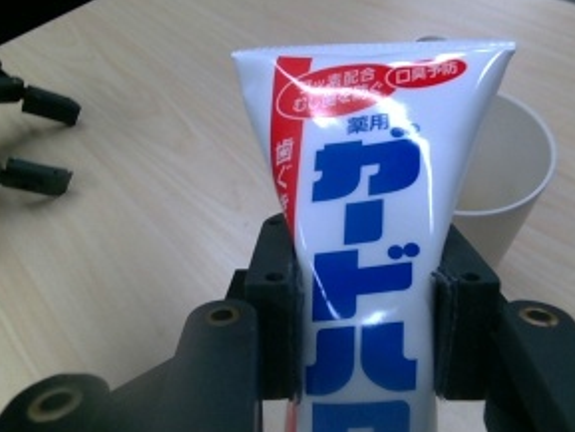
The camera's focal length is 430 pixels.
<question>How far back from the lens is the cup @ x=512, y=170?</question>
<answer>0.201 m</answer>
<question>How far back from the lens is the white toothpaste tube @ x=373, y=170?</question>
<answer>0.080 m</answer>
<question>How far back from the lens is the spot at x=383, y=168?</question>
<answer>0.080 m</answer>
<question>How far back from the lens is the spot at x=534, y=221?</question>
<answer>0.259 m</answer>
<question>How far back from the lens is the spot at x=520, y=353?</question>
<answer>0.062 m</answer>
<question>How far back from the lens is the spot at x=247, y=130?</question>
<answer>0.347 m</answer>
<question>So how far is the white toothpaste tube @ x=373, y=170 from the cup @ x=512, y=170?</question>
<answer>0.152 m</answer>
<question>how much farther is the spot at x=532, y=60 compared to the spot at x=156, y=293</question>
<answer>0.073 m</answer>
